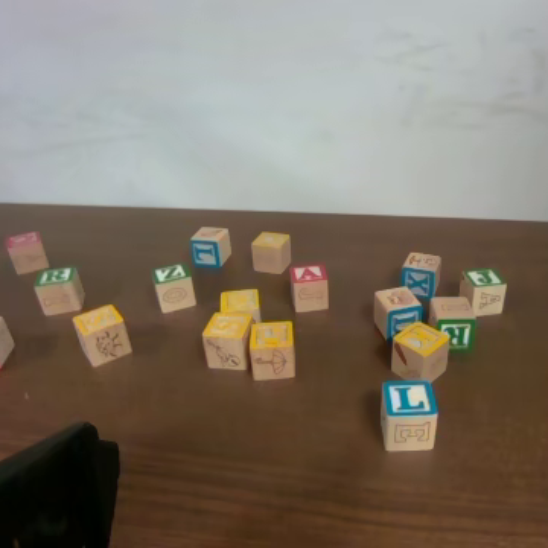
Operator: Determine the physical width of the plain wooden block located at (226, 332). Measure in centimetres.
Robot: 3.3 cm
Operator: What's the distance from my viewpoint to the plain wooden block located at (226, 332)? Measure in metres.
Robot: 0.365 m
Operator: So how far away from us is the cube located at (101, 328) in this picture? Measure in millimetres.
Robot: 371 mm
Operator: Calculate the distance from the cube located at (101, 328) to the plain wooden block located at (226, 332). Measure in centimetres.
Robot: 9.6 cm
